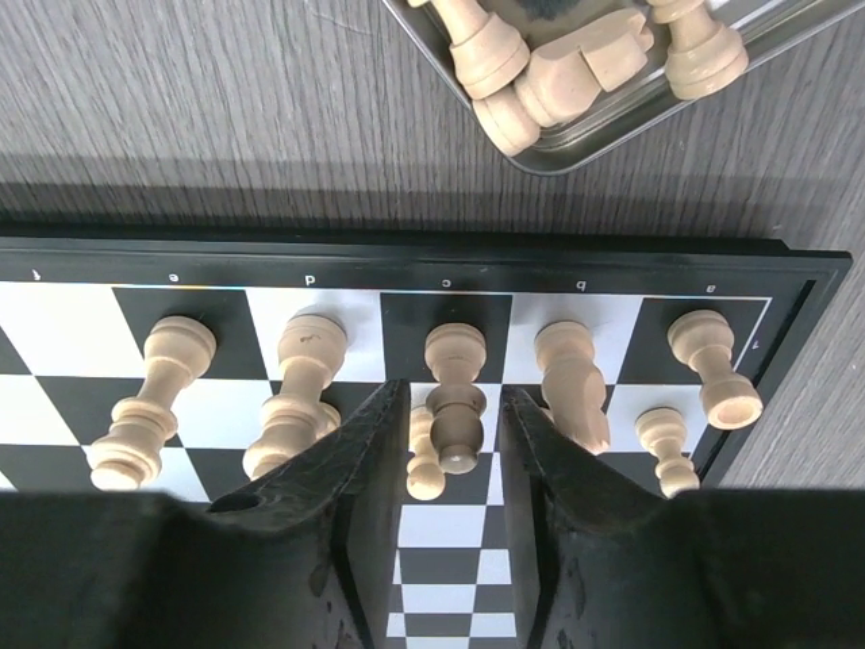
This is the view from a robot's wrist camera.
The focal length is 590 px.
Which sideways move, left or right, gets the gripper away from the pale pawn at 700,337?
left
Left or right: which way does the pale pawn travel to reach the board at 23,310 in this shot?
left
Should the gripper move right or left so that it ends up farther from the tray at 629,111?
left
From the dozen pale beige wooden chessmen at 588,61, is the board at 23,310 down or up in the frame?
down
